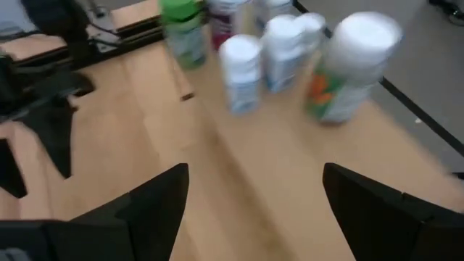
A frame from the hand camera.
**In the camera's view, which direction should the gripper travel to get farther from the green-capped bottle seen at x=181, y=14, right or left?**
Right.

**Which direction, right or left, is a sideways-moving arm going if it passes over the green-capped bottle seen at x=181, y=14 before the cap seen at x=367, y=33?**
Right.

